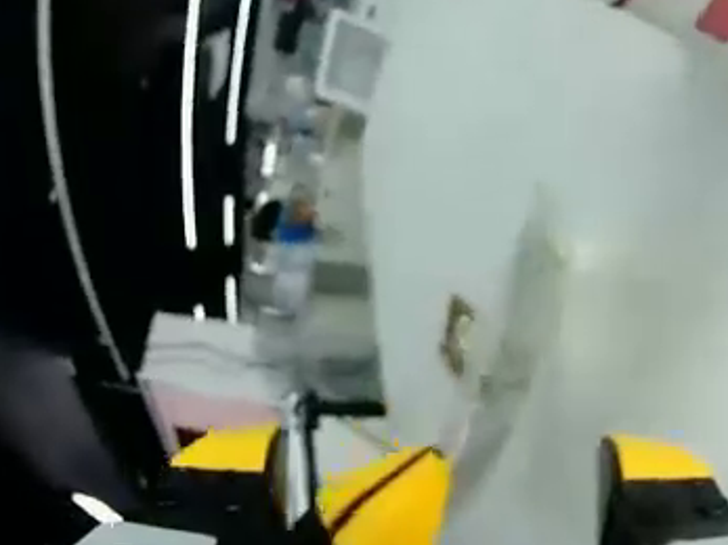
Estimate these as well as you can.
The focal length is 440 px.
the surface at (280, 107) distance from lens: 15.4 feet.
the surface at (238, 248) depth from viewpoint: 17.3 feet.
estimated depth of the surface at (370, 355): 12.9 feet.
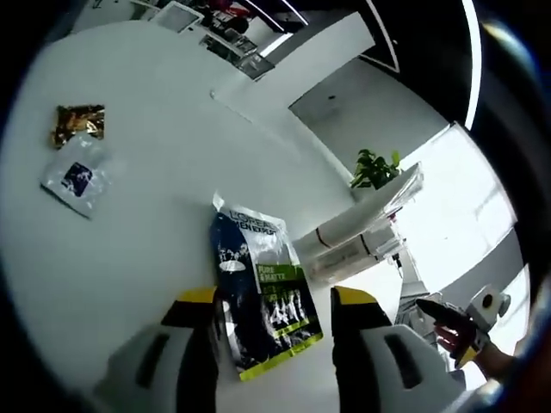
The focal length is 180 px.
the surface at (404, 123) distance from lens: 6.7 feet.
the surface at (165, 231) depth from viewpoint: 0.4 feet.
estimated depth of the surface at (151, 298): 0.3 feet.
